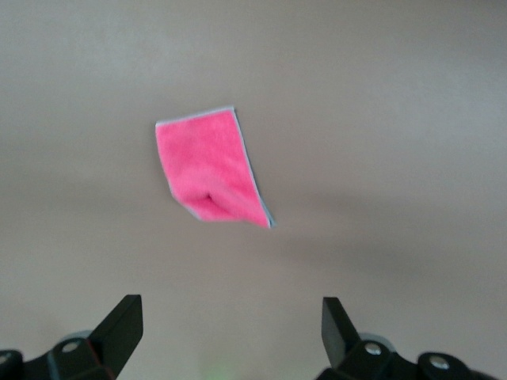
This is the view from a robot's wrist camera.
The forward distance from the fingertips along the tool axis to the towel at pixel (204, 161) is 35.2 cm.
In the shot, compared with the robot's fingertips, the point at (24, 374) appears lower.
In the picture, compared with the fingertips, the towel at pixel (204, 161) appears higher.
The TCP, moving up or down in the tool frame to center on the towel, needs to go 6.8 cm up.
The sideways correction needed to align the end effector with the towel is 6.9 cm to the left.
